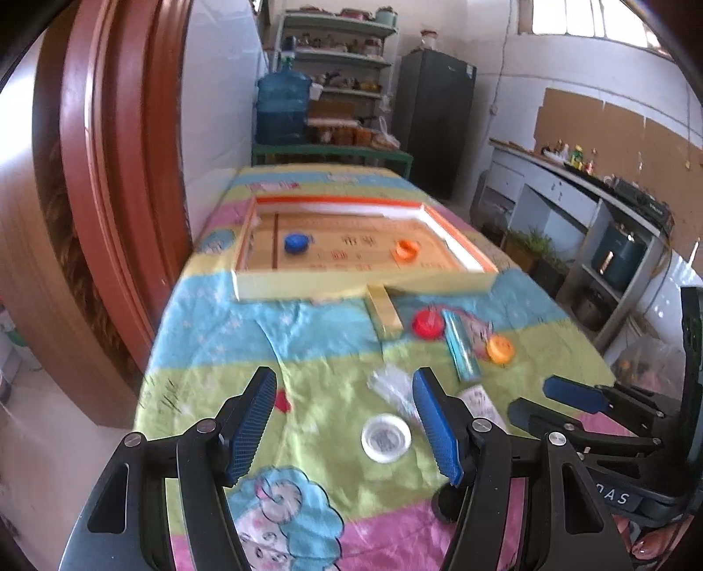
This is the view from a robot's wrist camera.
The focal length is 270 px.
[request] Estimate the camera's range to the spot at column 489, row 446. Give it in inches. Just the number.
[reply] 2.4
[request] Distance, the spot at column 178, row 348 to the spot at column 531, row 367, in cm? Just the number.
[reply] 33.0
